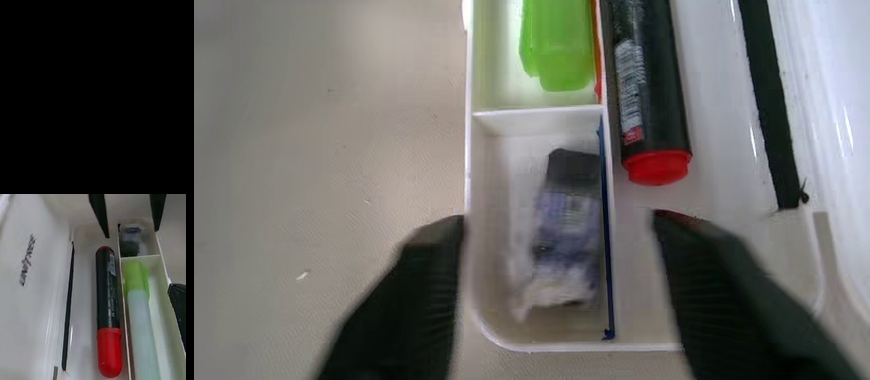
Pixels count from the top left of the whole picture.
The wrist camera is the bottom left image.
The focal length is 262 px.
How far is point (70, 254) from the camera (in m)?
0.274
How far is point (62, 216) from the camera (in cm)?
28.6
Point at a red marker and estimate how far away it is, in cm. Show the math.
Position in the image: (107, 311)
Endpoints: (96, 312), (119, 311)
Span in pixels = √((119 − 96)² + (312 − 311)²) = 23 px
True span ≈ 1.8 cm
Distance = focal length × true span / span in pixels = 262 × 1.8 / 23 = 20.5 cm
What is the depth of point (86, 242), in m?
0.289
